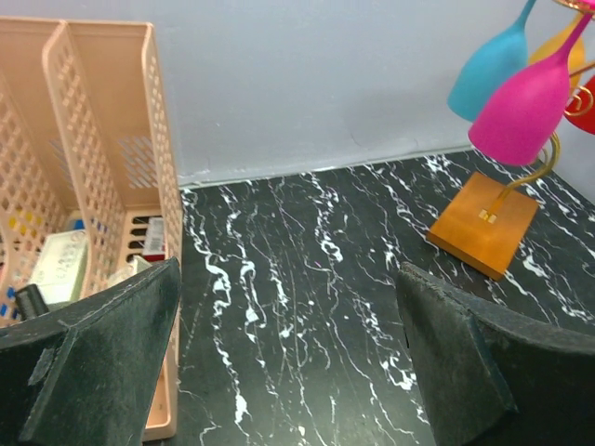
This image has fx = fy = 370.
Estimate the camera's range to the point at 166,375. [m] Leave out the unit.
0.335
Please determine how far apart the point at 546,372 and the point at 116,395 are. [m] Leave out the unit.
0.098
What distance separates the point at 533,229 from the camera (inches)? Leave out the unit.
24.3
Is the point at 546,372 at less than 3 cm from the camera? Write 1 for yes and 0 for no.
0
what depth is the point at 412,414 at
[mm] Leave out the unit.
396
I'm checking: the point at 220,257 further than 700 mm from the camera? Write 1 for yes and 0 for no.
0
